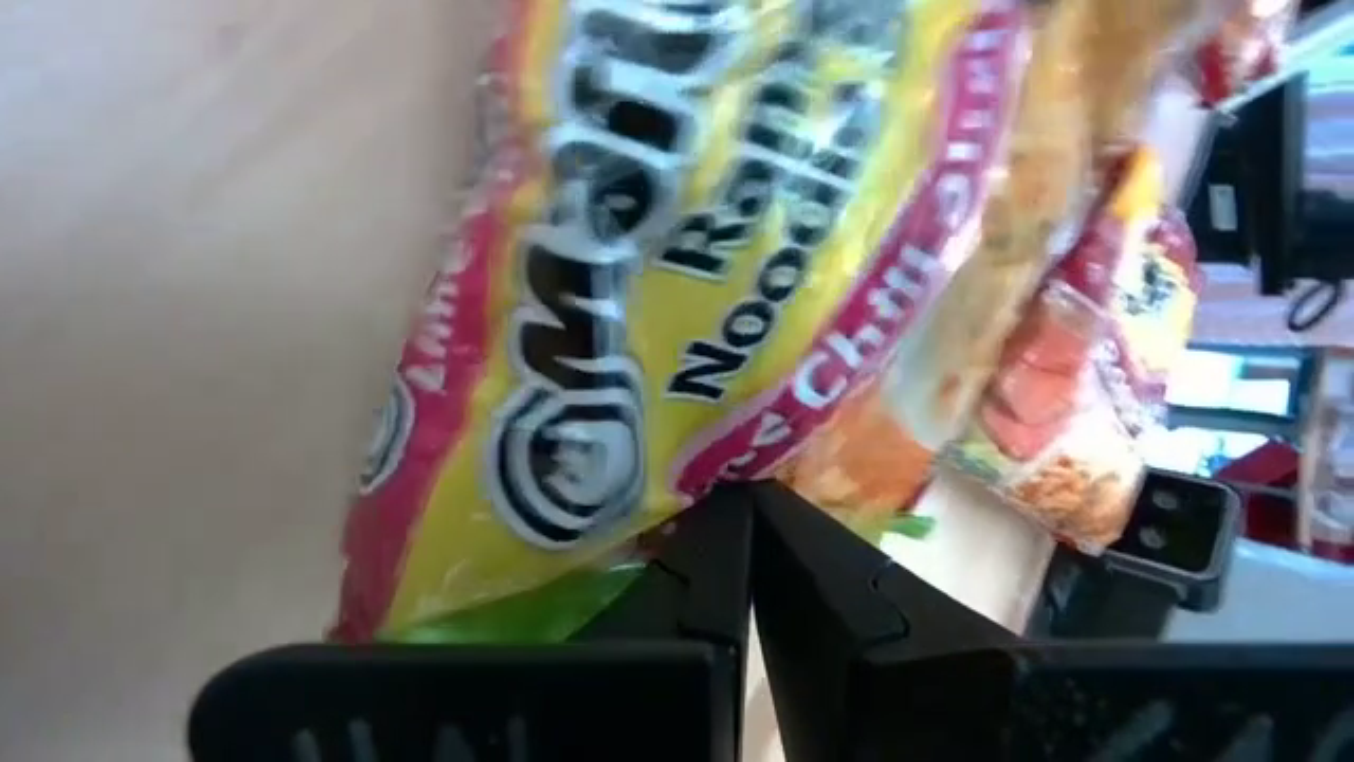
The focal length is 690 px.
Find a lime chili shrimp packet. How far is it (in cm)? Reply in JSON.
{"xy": [730, 191], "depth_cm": 8.3}
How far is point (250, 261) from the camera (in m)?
0.076
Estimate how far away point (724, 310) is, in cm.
8.8
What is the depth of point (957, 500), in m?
0.209
